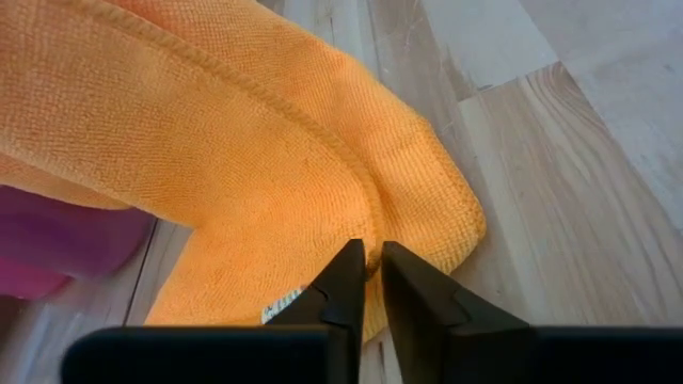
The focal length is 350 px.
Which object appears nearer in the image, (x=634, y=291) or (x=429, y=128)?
(x=634, y=291)

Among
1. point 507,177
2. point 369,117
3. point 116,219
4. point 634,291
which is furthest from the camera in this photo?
point 116,219

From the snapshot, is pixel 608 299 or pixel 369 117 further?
pixel 369 117

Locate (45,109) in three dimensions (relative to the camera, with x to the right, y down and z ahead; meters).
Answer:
(-0.100, -0.029, 0.114)

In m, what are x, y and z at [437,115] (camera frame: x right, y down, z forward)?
(0.045, -0.038, 0.165)

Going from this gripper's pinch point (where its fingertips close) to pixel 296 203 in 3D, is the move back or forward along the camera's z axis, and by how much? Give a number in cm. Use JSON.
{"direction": "forward", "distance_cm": 4.0}

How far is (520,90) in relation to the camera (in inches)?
5.83

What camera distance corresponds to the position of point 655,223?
100mm

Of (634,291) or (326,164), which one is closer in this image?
(634,291)

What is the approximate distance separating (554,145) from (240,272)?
136 mm

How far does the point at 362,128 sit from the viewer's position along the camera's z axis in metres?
0.152

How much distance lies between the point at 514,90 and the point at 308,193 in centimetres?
10.0

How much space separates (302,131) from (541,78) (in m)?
0.104

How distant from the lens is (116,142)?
0.420ft

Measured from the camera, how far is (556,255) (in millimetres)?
109

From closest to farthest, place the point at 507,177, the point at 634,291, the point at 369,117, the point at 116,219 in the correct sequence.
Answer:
the point at 634,291, the point at 507,177, the point at 369,117, the point at 116,219

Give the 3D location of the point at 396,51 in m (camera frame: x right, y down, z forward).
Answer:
(0.032, -0.087, 0.207)

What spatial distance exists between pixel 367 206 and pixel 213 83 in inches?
2.93

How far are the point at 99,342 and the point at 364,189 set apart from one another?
0.108m

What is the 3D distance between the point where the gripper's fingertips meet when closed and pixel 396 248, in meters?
0.013

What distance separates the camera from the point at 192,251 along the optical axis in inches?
6.64

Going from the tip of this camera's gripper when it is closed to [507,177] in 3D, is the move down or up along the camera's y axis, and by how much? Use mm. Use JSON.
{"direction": "up", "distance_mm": 26}

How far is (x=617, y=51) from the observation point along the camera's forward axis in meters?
0.134

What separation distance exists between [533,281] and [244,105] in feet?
0.396

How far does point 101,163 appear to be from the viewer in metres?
0.129

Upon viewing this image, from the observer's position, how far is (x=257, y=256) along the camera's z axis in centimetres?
14.9

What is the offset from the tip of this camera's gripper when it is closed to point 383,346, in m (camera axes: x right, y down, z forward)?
(0.004, 0.034, 0.011)
